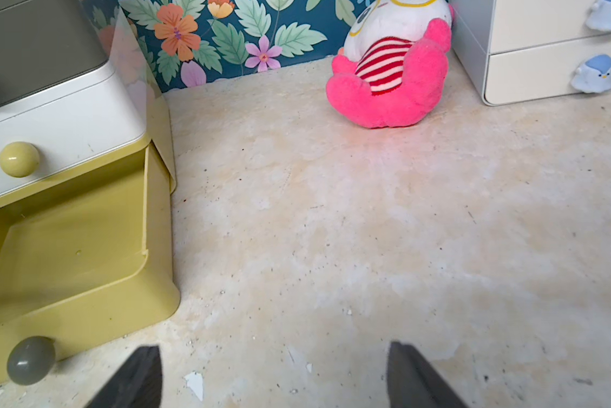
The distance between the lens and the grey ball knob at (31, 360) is 9.8 inches.
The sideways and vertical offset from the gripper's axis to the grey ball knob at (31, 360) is 6.3 inches to the left and 5.5 inches down.
